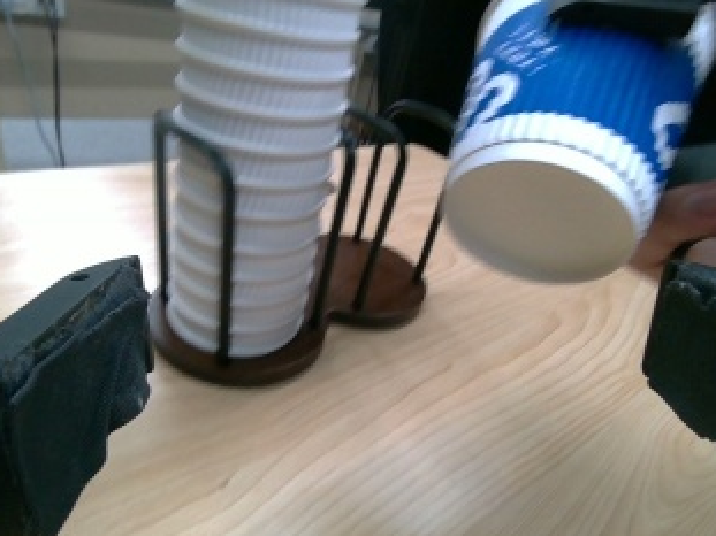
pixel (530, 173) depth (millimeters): 132
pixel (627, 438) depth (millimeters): 301
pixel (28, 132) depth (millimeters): 1393
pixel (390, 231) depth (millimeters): 469
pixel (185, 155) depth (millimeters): 222
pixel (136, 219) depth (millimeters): 387
